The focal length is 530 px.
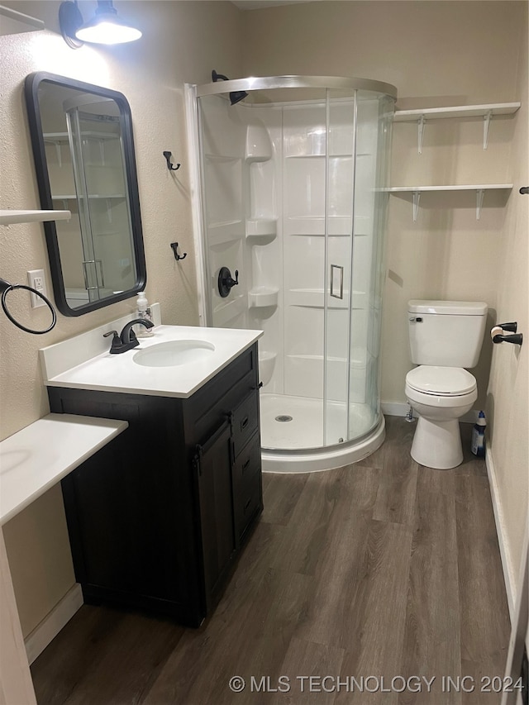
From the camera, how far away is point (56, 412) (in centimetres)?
183

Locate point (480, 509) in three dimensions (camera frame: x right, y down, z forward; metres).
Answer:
(1.05, 0.76, 2.57)

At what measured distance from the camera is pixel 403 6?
9.75 feet

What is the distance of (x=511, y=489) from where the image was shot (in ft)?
7.13

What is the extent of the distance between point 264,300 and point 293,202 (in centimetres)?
66

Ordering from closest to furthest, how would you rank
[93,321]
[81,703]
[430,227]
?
[81,703] → [93,321] → [430,227]

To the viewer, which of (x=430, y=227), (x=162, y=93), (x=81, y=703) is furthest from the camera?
(x=430, y=227)

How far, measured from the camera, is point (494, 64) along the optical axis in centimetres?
292

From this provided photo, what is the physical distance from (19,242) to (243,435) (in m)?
1.13

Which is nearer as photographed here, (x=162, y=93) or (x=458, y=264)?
(x=162, y=93)

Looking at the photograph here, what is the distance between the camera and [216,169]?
9.70 ft

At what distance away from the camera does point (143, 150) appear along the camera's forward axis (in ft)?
7.57

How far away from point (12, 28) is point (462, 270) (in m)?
2.66

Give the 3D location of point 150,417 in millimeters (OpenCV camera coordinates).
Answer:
(-368, 212, 1716)

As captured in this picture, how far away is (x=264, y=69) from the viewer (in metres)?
3.33

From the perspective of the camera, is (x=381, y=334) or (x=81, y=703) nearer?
(x=81, y=703)

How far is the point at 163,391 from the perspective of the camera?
166 centimetres

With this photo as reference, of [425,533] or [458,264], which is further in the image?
[458,264]

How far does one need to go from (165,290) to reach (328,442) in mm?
1240

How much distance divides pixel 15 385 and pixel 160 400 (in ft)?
1.50

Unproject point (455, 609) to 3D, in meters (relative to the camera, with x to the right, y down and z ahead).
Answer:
(0.71, 0.96, 1.97)

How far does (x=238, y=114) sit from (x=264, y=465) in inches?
81.2

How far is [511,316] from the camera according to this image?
8.34 feet
